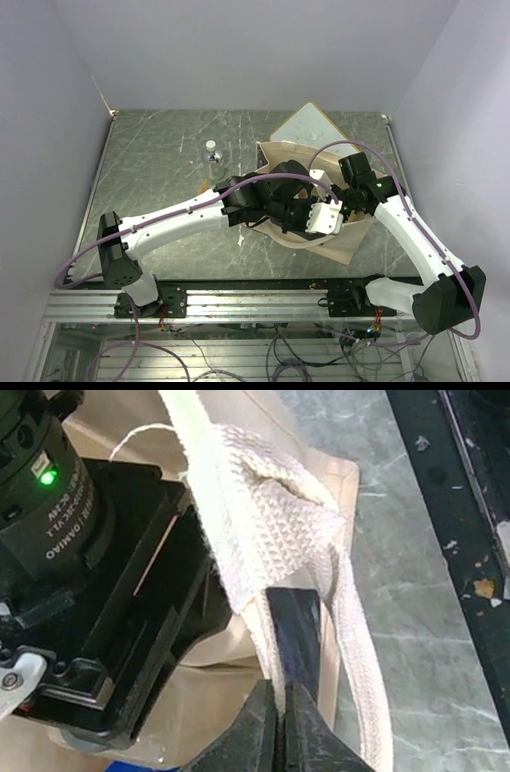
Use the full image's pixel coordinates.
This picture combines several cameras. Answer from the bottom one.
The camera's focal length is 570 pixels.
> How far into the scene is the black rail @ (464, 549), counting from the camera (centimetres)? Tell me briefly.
38.9 cm or so.
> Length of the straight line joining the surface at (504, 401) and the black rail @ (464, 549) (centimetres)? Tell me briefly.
roughly 9.8 cm
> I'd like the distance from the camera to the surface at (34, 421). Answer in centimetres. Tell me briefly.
The depth is 15.4 cm.
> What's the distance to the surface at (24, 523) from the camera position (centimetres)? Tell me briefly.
16.0 cm from the camera.
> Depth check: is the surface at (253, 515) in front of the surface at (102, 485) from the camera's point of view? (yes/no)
yes
